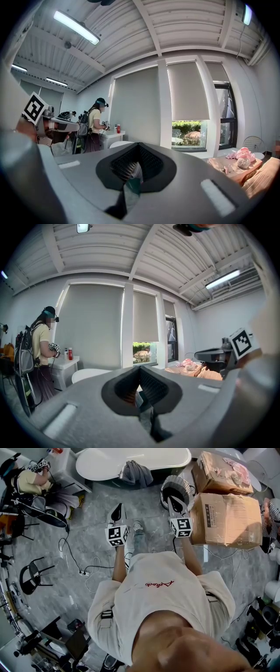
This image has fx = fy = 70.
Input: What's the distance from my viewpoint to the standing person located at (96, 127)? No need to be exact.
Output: 1.0 m
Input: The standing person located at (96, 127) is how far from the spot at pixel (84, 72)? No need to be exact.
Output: 2.6 m
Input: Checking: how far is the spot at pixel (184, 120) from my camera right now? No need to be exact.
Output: 1.2 m
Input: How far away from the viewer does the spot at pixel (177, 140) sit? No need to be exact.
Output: 1.3 m
